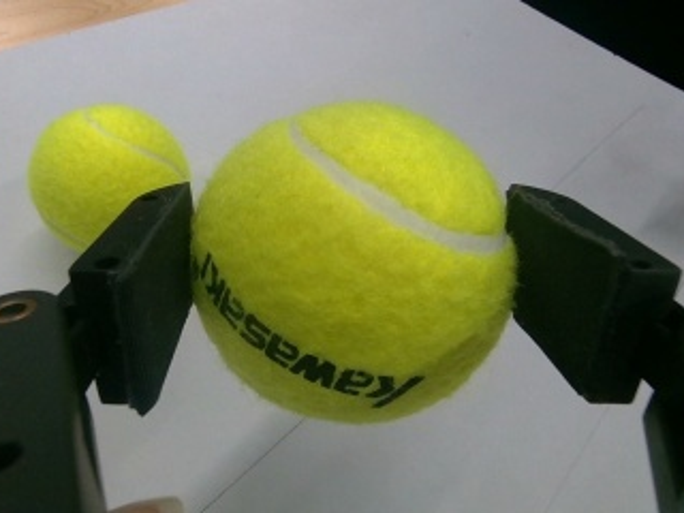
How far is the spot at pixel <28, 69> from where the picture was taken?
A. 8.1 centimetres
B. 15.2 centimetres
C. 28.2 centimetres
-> C
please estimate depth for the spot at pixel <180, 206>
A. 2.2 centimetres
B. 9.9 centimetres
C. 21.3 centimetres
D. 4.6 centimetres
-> B
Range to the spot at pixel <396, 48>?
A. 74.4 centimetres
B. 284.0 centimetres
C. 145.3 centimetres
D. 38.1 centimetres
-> D
